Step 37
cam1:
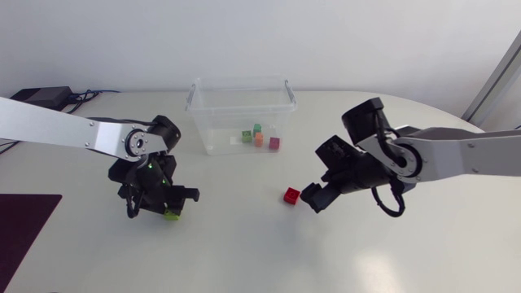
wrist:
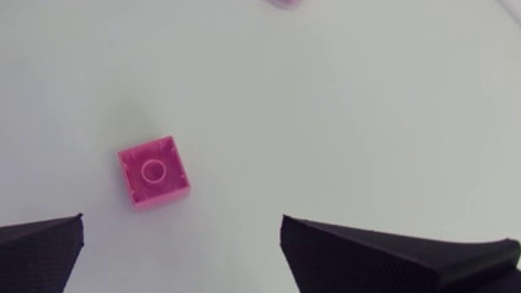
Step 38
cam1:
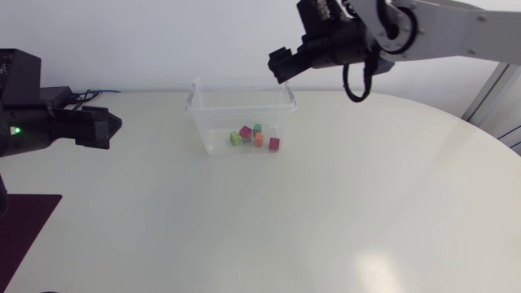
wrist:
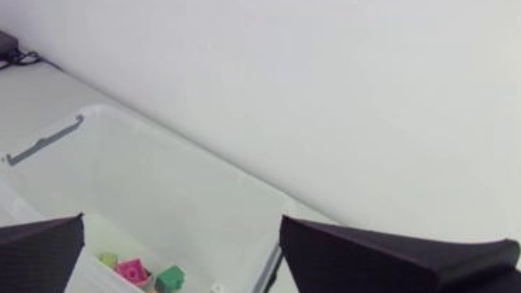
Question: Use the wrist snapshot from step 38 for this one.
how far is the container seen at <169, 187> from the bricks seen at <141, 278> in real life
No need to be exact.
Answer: 12 centimeters

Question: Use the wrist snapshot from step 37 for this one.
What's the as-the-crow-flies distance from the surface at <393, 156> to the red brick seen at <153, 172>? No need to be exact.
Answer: 17 centimeters

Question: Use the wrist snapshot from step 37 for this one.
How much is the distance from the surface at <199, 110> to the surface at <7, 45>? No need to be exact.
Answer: 17 centimeters

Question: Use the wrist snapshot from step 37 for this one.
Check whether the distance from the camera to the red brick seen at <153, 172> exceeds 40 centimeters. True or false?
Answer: false

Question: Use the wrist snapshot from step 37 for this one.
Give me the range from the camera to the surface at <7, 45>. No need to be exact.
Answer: 19 centimeters

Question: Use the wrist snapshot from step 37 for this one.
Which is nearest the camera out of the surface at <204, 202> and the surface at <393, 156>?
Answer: the surface at <204, 202>

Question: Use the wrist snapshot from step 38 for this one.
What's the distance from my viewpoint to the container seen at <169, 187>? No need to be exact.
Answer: 38 centimeters

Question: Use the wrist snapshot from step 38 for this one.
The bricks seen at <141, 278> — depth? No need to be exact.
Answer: 35 centimeters

